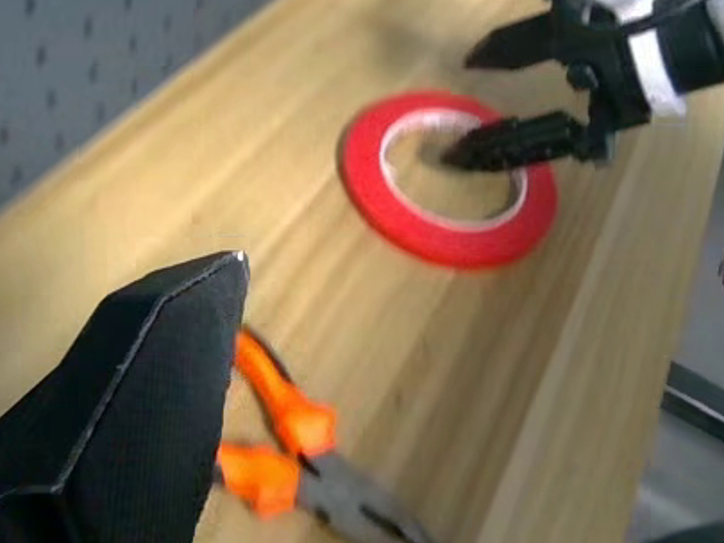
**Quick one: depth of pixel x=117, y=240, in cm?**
I'd say 30.7 cm.

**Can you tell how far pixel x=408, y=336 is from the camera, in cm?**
Approximately 31.0 cm.

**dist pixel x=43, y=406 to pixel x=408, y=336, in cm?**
I'd say 24.8 cm.

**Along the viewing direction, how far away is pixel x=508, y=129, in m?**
Somewhere near 0.356 m.

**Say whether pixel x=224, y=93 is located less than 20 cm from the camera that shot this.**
no

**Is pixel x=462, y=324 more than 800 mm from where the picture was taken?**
no

